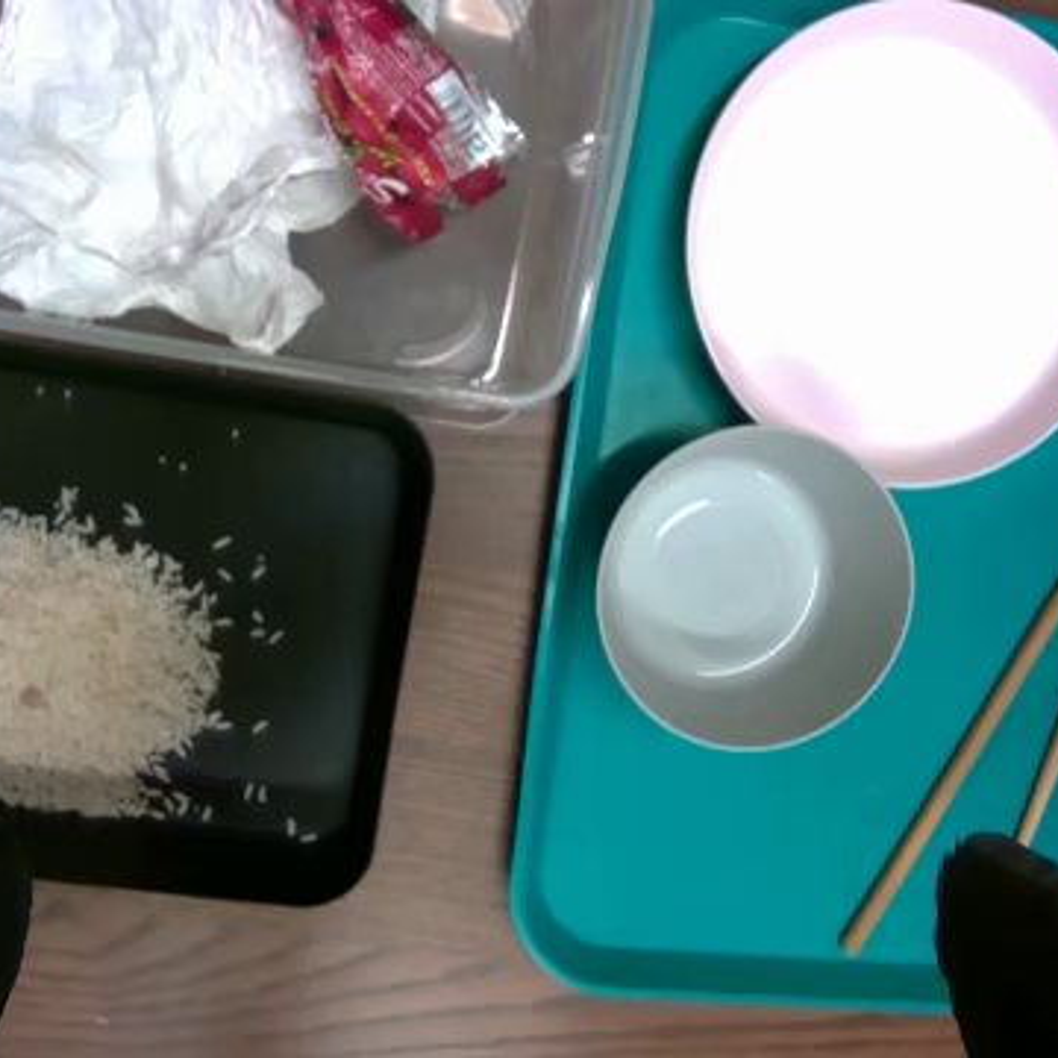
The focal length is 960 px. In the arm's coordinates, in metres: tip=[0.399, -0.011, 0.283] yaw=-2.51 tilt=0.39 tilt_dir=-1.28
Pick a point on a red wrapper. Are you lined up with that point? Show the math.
Red wrapper: at (430, 133)
Spot straight below the gripper: (388, 555)
Gap right in the picture ≈ 0.014 m
Gap up in the picture ≈ 0.155 m
Picture right, in the arm's axes = (cos(yaw), sin(yaw)) = (cos(-2.51), sin(-2.51)) = (-0.807, -0.590)
Picture up, in the arm's axes = (-sin(yaw), cos(yaw)) = (0.590, -0.807)
Move = gap right · picture right + gap up · picture up = 0.014 · (-0.807, -0.590) + 0.155 · (0.590, -0.807) = (0.080, -0.133) m
Target = tip + move = (0.399, -0.011) + (0.080, -0.133) = (0.479, -0.144) m
Distance to move = √(0.080² + (-0.133)²) = 0.155 m
Lined up (within 0.02 m)? 0.155 ≥ 0.02, so no
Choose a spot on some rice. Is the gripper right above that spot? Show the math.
Rice: at (57, 692)
Spot straight below the gripper: (388, 555)
Gap right in the picture ≈ -0.128 m
Gap up in the picture ≈ -0.053 m
Picture right, in the arm's axes = (cos(yaw), sin(yaw)) = (cos(-2.51), sin(-2.51)) = (-0.807, -0.590)
Picture up, in the arm's axes = (-sin(yaw), cos(yaw)) = (0.590, -0.807)
Move = gap right · picture right + gap up · picture up = -0.128 · (-0.807, -0.590) + (-0.053) · (0.590, -0.807) = (0.072, 0.118) m
Target = tip + move = (0.399, -0.011) + (0.072, 0.118) = (0.471, 0.107) m
Distance to move = √(0.072² + 0.118²) = 0.138 m
Lined up (within 0.02 m)? 0.138 ≥ 0.02, so no
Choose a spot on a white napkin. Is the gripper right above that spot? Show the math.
White napkin: at (142, 136)
Spot straight below the gripper: (388, 555)
Gap right in the picture ≈ -0.086 m
Gap up in the picture ≈ 0.151 m
Picture right, in the arm's axes = (cos(yaw), sin(yaw)) = (cos(-2.51), sin(-2.51)) = (-0.807, -0.590)
Picture up, in the arm's axes = (-sin(yaw), cos(yaw)) = (0.590, -0.807)
Move = gap right · picture right + gap up · picture up = -0.086 · (-0.807, -0.590) + 0.151 · (0.590, -0.807) = (0.158, -0.071) m
Target = tip + move = (0.399, -0.011) + (0.158, -0.071) = (0.557, -0.082) m
Distance to move = √(0.158² + (-0.071)²) = 0.173 m
Lined up (within 0.02 m)? 0.173 ≥ 0.02, so no
